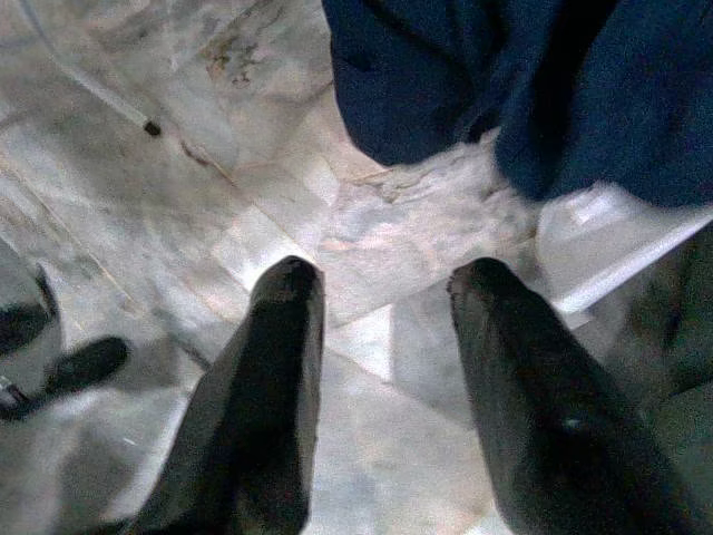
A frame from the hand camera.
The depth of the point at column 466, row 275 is 3.8 inches.
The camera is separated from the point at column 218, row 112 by 37.7 inches.
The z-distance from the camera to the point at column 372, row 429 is 31.2 inches.
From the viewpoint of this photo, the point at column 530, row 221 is 44.2 inches away.
